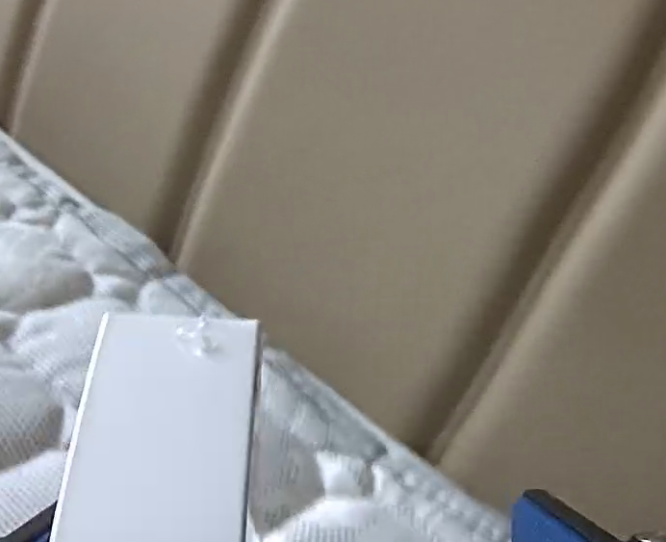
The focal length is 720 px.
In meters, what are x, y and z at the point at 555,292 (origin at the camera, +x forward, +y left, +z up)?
(0.306, -0.098, -0.008)

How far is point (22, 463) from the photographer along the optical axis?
21.9 cm

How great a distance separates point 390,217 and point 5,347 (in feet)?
0.597

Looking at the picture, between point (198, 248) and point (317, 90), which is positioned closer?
point (317, 90)

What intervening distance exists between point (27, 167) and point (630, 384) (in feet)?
1.171

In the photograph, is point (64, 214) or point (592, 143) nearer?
point (592, 143)

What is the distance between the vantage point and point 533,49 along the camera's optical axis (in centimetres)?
29.4

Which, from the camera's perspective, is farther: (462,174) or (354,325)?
(354,325)

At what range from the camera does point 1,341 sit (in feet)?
0.876

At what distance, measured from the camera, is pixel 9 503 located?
0.664ft

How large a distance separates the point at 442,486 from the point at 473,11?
0.681ft

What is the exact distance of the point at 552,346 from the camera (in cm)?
31.0

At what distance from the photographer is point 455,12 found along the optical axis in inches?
12.17

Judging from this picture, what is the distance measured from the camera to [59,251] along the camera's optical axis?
0.338 metres

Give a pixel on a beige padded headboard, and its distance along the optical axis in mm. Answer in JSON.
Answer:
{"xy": [405, 22], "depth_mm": 322}

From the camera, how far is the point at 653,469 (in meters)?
0.292

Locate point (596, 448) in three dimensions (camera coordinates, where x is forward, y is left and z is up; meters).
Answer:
(0.305, -0.120, -0.078)

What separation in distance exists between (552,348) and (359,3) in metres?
0.185
